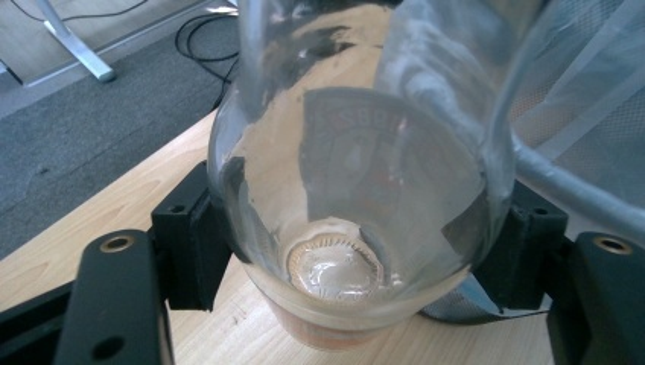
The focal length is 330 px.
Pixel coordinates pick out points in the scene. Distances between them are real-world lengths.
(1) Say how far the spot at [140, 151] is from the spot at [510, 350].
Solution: 125.2 cm
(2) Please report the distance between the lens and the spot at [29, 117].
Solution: 126.3 cm
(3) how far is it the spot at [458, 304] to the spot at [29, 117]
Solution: 161.6 cm
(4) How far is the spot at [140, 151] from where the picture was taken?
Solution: 120.2 cm
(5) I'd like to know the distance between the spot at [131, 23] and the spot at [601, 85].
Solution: 189.3 cm
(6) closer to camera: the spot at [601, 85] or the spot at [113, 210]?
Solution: The spot at [601, 85]
